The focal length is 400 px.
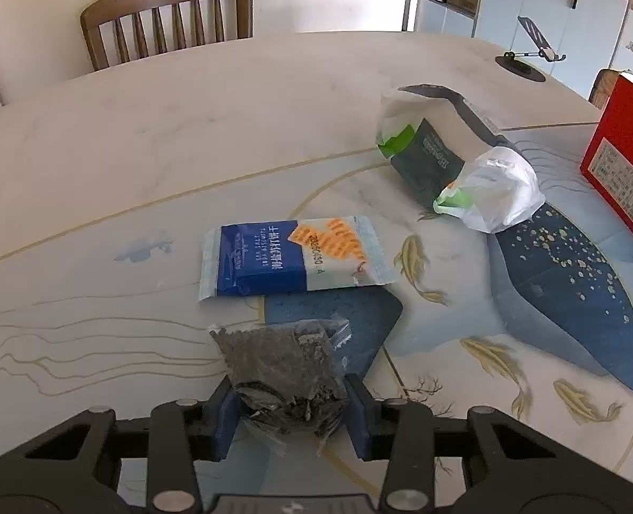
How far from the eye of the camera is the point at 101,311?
0.188 metres

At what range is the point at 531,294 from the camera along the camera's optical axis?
0.213m

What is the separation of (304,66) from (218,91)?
0.350 feet

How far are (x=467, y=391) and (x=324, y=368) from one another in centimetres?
7.8

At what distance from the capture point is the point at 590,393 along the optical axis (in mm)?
170

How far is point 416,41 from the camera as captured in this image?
1.663 ft

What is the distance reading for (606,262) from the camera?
0.782 feet

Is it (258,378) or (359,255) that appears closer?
(258,378)

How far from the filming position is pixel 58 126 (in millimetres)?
321

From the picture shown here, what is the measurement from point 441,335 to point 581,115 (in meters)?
0.438

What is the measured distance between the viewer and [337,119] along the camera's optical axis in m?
0.325

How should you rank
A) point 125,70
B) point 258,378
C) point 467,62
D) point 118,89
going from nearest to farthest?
point 258,378
point 118,89
point 125,70
point 467,62

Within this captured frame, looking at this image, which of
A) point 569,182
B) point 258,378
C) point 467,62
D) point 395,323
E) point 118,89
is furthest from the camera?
point 467,62

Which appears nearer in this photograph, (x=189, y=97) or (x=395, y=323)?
(x=395, y=323)

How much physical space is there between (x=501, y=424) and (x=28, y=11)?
47.18 inches

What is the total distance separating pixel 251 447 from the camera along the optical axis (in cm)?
14.9

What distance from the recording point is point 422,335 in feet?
0.628

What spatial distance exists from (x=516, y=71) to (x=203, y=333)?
551 millimetres

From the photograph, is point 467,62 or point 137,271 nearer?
point 137,271

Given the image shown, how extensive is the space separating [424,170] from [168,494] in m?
0.234

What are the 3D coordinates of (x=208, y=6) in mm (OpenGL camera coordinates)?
(-281, 694, -905)

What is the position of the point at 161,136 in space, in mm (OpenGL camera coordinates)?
(-125, 102, -300)

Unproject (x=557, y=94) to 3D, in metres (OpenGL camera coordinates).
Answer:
(0.340, 0.234, -0.453)
